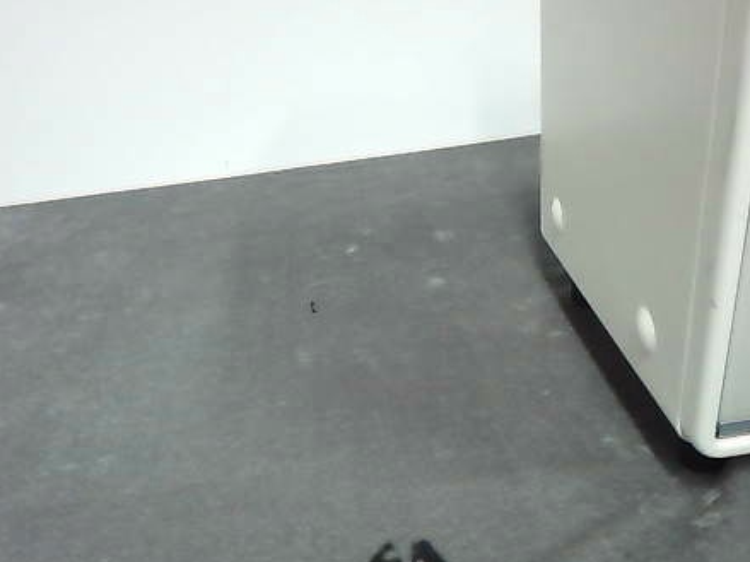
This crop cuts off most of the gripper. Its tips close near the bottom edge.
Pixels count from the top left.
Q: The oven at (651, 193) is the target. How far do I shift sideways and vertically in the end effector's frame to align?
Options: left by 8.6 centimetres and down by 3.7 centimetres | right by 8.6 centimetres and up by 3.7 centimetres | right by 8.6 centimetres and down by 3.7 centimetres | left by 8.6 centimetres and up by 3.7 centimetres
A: right by 8.6 centimetres and up by 3.7 centimetres
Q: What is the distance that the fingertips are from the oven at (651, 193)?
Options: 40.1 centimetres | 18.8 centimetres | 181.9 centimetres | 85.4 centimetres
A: 18.8 centimetres
